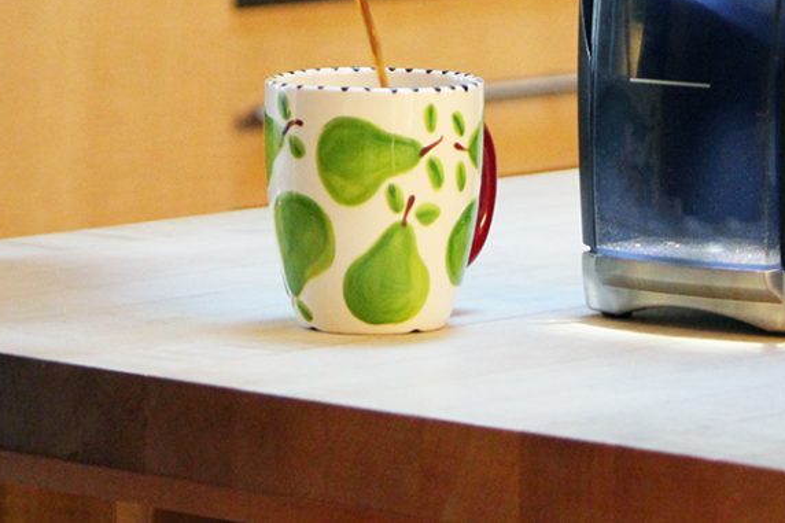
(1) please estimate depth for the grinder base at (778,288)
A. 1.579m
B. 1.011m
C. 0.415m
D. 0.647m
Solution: A
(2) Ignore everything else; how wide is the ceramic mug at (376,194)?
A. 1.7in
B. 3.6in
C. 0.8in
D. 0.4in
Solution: B
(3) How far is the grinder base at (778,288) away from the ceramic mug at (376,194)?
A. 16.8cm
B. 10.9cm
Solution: A
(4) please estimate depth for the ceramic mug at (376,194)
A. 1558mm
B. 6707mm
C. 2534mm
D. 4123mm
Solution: A
